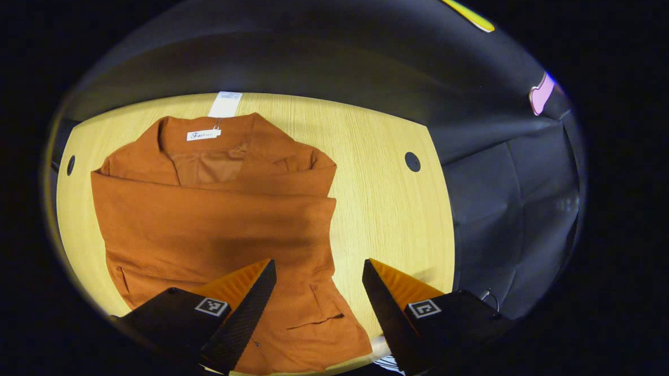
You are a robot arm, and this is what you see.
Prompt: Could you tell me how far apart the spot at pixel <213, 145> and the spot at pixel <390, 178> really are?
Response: ~323 millimetres

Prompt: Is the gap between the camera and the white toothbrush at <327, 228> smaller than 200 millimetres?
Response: can't see any white toothbrush

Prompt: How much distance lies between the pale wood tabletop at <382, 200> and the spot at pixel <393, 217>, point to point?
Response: ~46 millimetres

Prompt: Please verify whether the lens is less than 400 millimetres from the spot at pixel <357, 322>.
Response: yep

